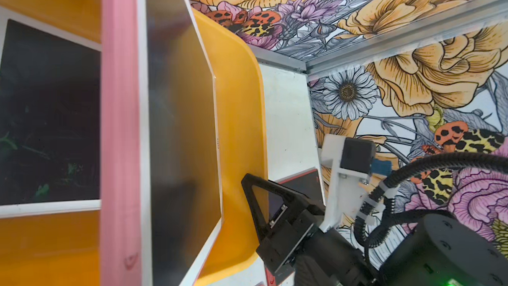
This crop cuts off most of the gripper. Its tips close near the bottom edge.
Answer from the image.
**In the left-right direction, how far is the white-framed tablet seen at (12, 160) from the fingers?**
About 160 mm left, I think.

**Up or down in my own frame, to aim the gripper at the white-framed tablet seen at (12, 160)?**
You'd move down.

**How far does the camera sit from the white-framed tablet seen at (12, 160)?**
The depth is 198 mm.

